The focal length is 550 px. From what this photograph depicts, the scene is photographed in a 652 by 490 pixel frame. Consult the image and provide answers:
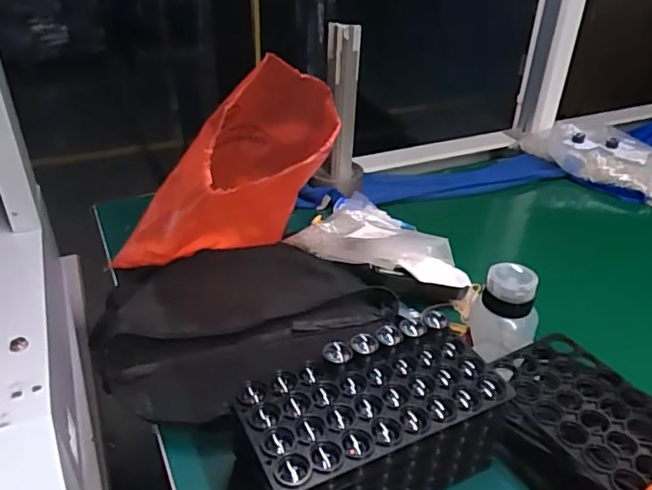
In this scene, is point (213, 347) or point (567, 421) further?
point (213, 347)

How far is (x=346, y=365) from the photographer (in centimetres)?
41.9

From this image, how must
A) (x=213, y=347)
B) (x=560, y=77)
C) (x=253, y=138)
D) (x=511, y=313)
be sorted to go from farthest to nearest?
(x=560, y=77) > (x=253, y=138) > (x=213, y=347) > (x=511, y=313)

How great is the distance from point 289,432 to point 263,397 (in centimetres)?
3.8

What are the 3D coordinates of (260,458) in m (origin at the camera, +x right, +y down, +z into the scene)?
(-0.043, 0.140, 0.358)

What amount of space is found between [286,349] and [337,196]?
330 millimetres

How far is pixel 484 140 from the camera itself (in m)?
1.06

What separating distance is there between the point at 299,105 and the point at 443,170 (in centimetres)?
43.4

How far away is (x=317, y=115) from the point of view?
1.987 ft

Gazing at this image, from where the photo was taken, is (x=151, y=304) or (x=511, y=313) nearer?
(x=511, y=313)

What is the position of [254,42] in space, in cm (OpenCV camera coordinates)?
(-29.5, -83.3, 224.3)

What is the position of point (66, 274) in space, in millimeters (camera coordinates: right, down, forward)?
(-483, 55, 1016)

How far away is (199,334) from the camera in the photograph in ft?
1.83

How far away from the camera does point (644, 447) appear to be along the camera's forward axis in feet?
1.30

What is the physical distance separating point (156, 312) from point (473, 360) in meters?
0.33

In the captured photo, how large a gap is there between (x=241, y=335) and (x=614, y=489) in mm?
341

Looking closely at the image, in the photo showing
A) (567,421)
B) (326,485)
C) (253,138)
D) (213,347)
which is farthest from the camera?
(253,138)

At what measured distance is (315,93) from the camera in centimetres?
58.5

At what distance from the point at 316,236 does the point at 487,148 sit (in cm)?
49.3

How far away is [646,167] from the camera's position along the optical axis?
2.897 feet

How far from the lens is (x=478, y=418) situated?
396 mm

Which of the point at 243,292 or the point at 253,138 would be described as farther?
the point at 253,138

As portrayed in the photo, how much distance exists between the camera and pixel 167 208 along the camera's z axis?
556 mm
